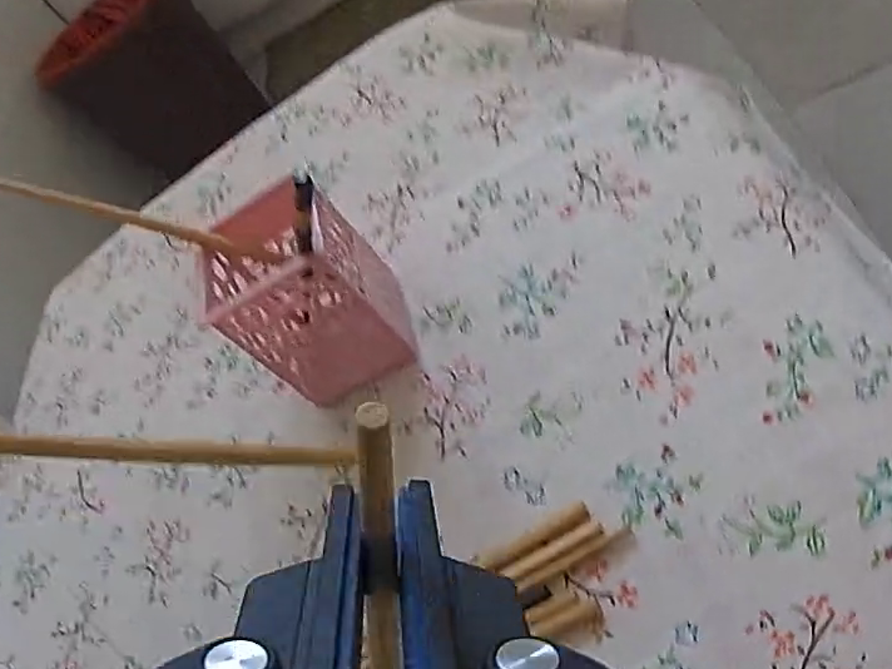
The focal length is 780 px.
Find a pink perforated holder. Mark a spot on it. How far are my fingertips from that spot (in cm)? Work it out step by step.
Where the fingertips would meet: pixel (388, 535), depth: about 12.9 cm
Pink perforated holder: pixel (328, 316), depth: about 39.2 cm
Ahead = object depth - fingertip depth = 39.2 - 12.9 = 26.3 cm
Right of the fingertips: about -2.8 cm
Down from the fingertips: about -4.0 cm
Total distance = sqrt(ahead^2 + right^2 + down^2) = sqrt(26.3^2 + (-2.8)^2 + (-4.0)^2) = 26.7 cm
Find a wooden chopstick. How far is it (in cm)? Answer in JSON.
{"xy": [223, 248], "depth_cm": 41.4}
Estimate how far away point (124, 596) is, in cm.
44.5
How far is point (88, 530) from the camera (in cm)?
49.5
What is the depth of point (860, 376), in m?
0.286
